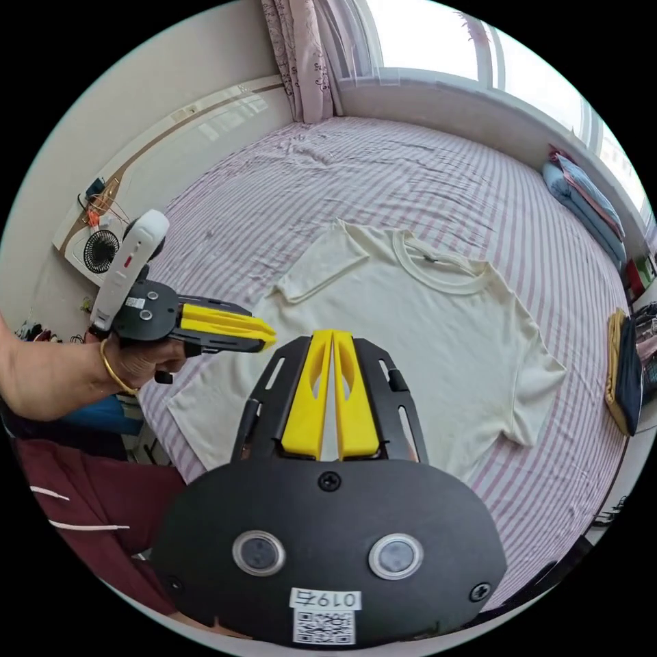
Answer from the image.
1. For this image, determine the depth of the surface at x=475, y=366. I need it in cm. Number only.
25.9
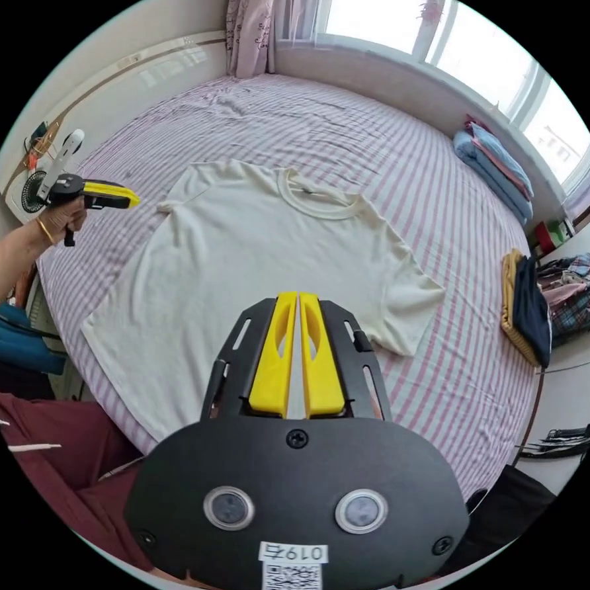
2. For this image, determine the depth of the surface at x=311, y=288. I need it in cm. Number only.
32.2
